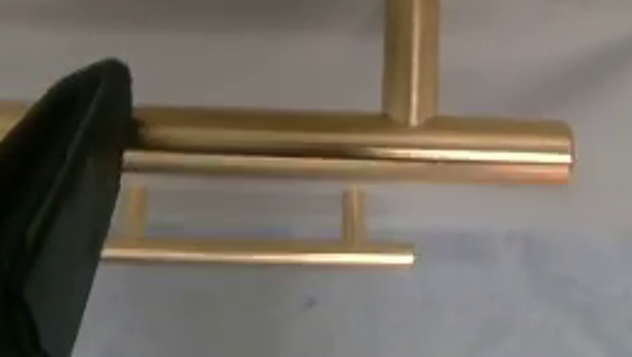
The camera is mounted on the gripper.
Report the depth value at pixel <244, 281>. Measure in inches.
19.2 in
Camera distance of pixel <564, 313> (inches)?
18.6 in
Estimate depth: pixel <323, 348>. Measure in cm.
47.9 cm
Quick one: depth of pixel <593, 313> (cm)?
47.2 cm
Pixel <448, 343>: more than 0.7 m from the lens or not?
No
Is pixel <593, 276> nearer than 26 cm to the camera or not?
No
